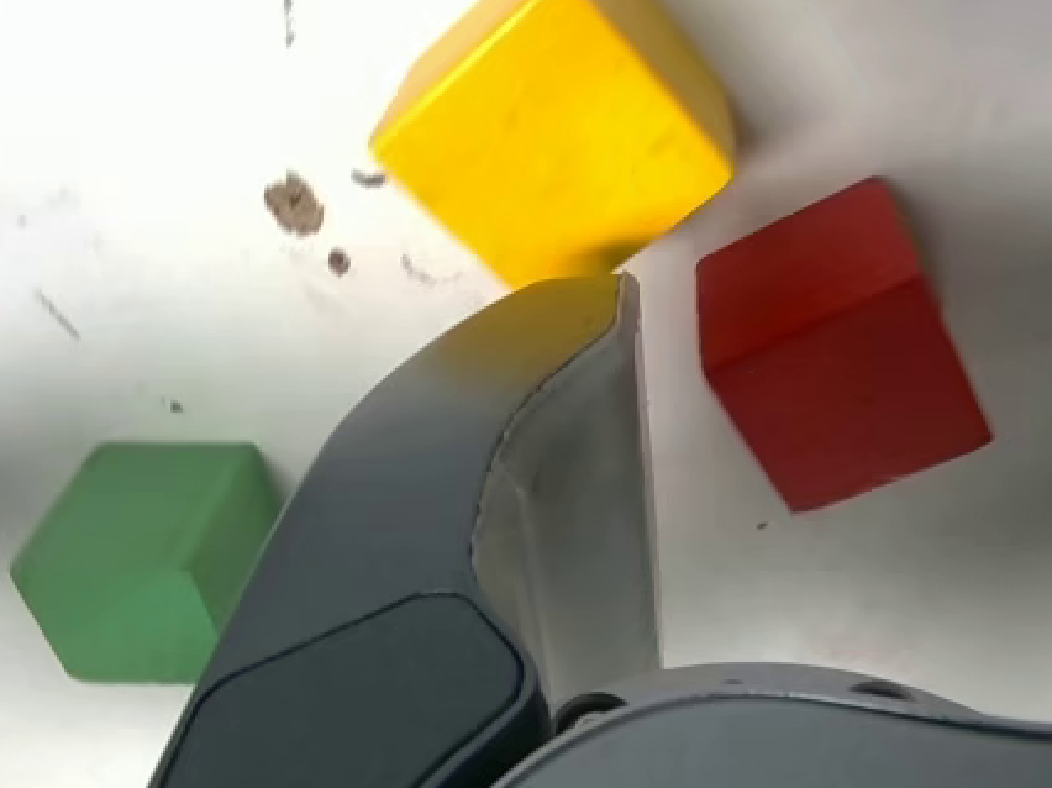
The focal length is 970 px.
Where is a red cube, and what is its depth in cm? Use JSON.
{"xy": [828, 361], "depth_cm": 16.3}
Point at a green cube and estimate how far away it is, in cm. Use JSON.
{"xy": [132, 571], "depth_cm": 20.3}
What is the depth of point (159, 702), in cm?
29.4
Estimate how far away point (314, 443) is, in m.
0.229
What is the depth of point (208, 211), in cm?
19.4
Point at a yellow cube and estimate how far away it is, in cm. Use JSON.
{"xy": [561, 127], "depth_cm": 13.9}
